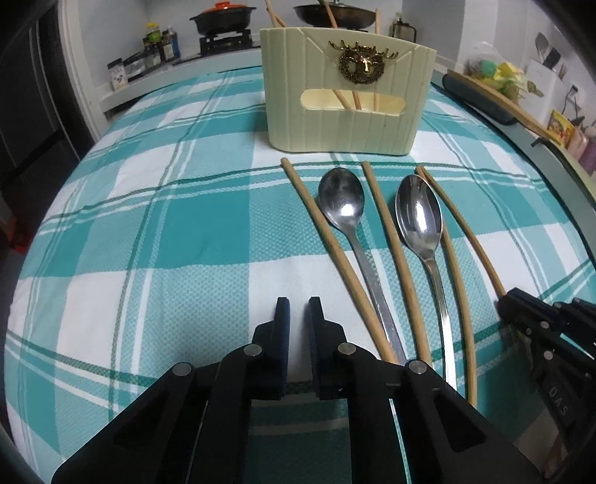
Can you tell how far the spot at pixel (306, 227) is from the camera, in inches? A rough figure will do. 6 in or so.
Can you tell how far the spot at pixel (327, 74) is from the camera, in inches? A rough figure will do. 6 in or so.
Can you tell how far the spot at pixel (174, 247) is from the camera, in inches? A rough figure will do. 6 in or so.
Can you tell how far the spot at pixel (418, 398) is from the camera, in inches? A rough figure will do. 2 in or so.
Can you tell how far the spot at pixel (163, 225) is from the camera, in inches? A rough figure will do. 6 in or so.
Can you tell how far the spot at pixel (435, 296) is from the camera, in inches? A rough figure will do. 5 in or so.
